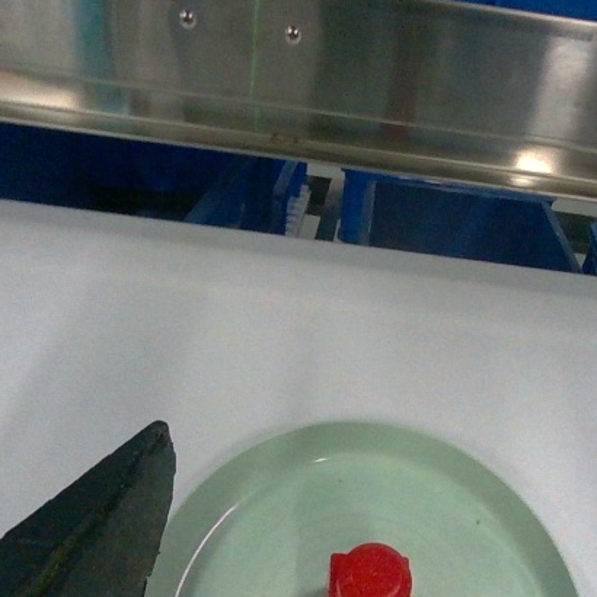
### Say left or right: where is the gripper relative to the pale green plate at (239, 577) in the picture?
right

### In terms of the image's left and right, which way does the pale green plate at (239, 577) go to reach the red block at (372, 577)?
right

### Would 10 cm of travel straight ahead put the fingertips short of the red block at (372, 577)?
no

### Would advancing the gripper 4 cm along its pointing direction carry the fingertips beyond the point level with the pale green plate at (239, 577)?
no

